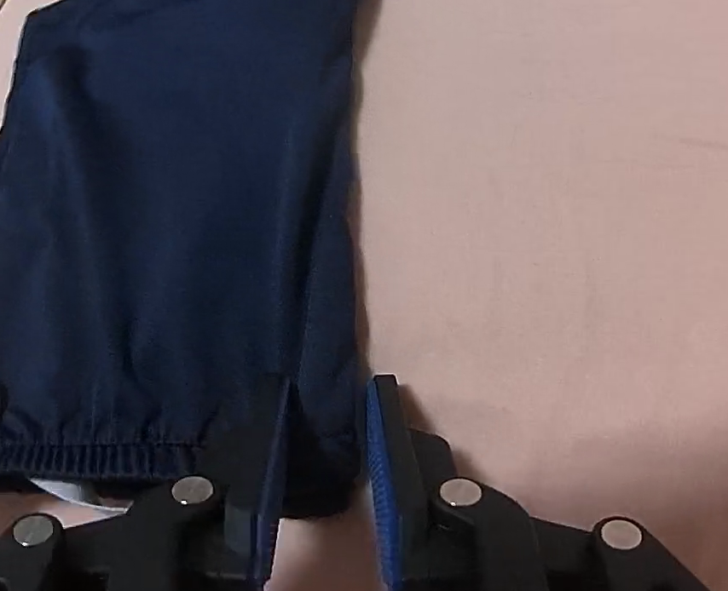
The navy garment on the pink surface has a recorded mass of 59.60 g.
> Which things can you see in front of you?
I can see a navy garment, a pale pink surface and the gripper's two jaws.
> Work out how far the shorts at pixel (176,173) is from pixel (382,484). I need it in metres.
0.116 m
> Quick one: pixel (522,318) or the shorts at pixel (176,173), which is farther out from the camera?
The shorts at pixel (176,173)
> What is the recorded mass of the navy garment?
59.60 g
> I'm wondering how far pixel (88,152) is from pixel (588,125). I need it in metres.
0.163 m
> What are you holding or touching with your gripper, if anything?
The gripper's jaws are open around the edge of the navy garment, and it doesn't appear to be gripped yet.
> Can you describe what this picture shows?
A navy blue garment with a gathered elastic edge lies on a pale pink surface, with the black and blue jaws of a gripper at the bottom of the view.
